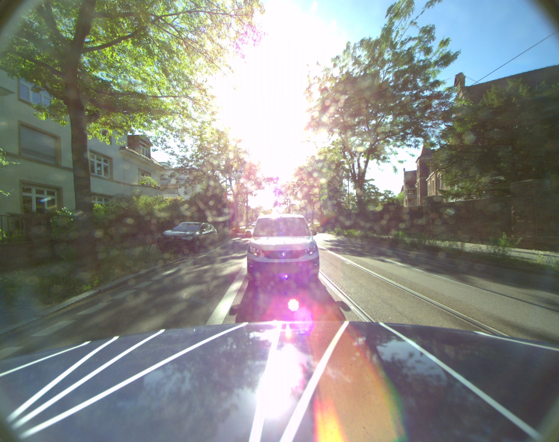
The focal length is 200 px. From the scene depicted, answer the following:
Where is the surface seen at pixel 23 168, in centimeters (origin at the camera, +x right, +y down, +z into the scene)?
(-1384, -293, 1056)

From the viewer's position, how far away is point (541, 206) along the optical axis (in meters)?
7.54

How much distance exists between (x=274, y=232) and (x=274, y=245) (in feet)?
6.45

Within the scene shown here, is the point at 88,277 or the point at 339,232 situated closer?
the point at 88,277

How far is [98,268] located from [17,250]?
3246 millimetres

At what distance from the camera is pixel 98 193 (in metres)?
15.1

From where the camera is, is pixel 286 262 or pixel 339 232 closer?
pixel 286 262

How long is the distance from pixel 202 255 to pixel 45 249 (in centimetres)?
559

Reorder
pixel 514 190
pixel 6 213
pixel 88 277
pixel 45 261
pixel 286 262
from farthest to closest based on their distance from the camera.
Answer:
pixel 6 213 → pixel 514 190 → pixel 45 261 → pixel 88 277 → pixel 286 262

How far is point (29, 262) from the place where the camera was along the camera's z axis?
21.8ft

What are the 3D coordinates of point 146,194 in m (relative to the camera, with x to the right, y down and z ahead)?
(-13.11, -2.83, 19.20)

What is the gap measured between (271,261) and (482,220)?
11526 mm

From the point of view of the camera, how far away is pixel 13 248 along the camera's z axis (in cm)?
623

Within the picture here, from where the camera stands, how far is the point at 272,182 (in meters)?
37.0

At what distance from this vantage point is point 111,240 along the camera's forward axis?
33.1ft

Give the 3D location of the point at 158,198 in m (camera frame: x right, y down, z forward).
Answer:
(-11.73, -2.33, 18.88)

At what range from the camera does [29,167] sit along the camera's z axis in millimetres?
10850

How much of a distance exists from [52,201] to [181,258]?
1139 cm

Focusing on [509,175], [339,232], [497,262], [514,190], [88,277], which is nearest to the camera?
[88,277]

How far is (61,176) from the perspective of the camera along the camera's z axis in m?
12.5

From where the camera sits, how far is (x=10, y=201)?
9998mm

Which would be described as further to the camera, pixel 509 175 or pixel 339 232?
pixel 339 232

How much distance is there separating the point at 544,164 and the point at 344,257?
13.6 metres
